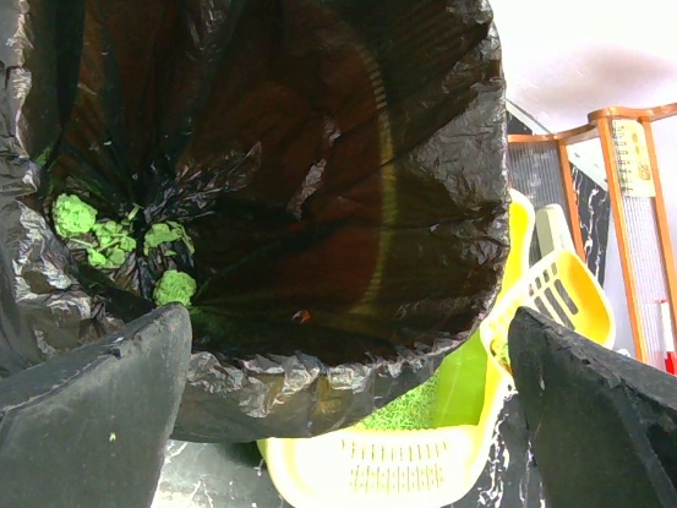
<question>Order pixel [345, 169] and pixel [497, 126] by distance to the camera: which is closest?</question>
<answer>pixel [497, 126]</answer>
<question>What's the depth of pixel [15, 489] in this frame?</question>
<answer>2.9 inches</answer>
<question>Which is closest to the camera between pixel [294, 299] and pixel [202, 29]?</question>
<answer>pixel [202, 29]</answer>
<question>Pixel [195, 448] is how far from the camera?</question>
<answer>19.0 inches</answer>
